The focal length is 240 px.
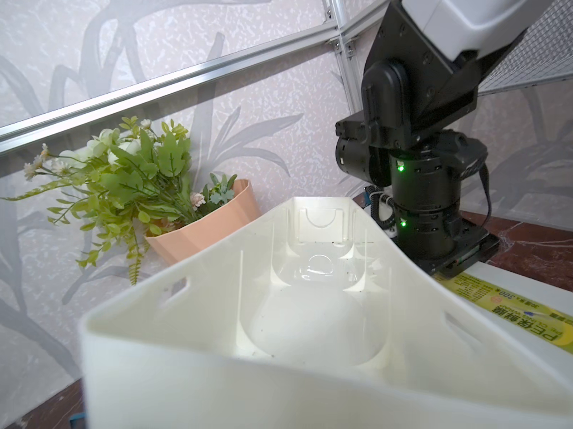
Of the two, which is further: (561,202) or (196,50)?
(196,50)

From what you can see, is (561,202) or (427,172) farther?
(561,202)

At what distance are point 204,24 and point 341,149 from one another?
0.42 metres

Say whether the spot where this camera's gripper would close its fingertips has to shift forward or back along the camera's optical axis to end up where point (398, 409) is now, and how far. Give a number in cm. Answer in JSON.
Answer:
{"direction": "back", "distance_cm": 4.8}

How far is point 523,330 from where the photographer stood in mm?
191

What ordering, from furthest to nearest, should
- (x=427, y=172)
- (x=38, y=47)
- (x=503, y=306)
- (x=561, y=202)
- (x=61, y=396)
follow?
1. (x=61, y=396)
2. (x=38, y=47)
3. (x=561, y=202)
4. (x=503, y=306)
5. (x=427, y=172)

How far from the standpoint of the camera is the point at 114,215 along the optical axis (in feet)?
1.19

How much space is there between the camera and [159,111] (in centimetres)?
48.4

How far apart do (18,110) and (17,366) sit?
1.398 feet

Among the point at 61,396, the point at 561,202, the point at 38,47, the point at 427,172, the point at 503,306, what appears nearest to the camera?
the point at 427,172

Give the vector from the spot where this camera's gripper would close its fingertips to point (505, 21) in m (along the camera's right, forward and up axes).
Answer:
(0.100, 0.014, 0.138)

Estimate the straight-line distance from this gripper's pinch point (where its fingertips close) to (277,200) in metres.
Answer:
0.53

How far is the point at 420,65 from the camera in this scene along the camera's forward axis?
0.461 feet

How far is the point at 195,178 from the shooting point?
53.0 centimetres

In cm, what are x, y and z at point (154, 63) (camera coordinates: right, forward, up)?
(-24.5, 46.7, 26.7)

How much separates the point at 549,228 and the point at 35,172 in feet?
2.31

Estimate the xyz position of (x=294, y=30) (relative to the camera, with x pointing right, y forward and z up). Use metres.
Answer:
(0.021, 0.553, 0.398)

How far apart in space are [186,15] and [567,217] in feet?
2.46

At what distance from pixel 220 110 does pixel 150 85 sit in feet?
0.44

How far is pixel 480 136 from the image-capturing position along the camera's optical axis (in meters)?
0.43

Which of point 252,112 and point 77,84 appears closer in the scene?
point 77,84

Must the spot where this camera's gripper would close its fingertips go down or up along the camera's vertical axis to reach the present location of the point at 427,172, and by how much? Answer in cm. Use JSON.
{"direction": "up", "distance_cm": 8.1}

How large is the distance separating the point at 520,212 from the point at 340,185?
392mm

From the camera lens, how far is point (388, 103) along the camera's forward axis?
0.520 ft

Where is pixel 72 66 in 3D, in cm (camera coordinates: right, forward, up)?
(-35.6, 42.4, 23.3)

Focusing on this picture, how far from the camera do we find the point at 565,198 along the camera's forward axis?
0.35m

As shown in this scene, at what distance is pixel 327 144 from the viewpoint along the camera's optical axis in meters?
0.65
